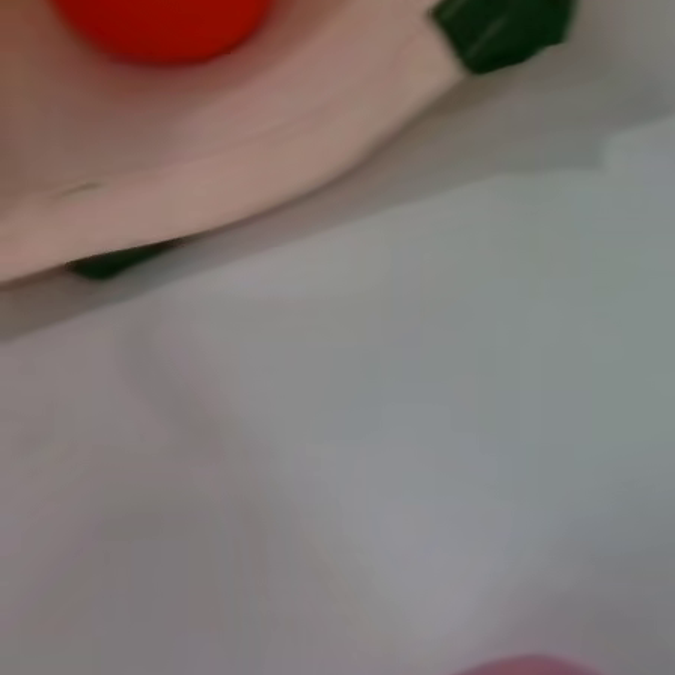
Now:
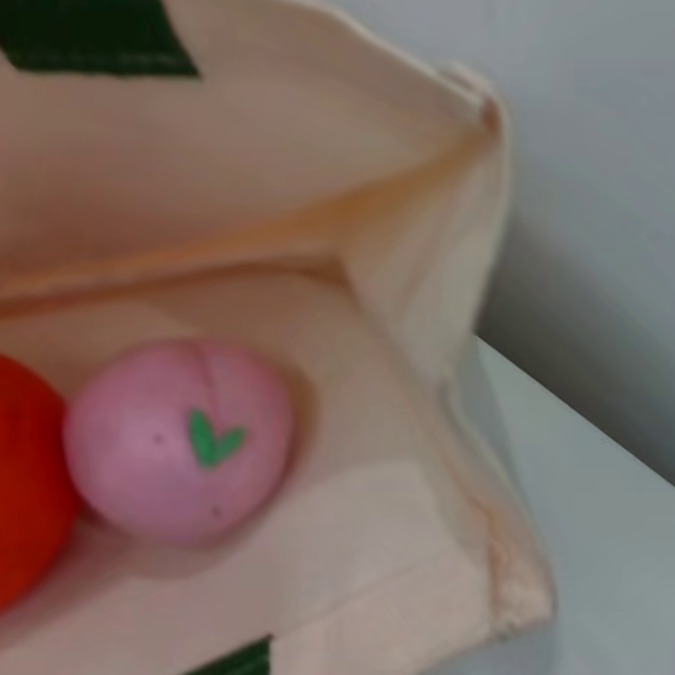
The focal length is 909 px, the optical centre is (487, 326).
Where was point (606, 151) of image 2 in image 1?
out of view
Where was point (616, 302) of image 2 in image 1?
out of view
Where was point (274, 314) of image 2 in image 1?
out of view
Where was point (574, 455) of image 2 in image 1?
out of view
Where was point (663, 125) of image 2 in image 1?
out of view
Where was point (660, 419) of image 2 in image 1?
out of view
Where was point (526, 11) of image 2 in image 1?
out of view
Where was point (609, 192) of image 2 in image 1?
out of view
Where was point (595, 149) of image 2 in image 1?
out of view
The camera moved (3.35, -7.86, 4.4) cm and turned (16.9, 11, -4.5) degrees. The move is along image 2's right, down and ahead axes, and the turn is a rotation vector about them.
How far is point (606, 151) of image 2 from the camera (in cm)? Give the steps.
Same point in image 1: out of view, so can't triangulate
Depth ≈ 33.0 cm
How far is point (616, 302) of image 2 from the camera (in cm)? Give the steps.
Same point in image 1: out of view, so can't triangulate
Depth ≈ 36.2 cm
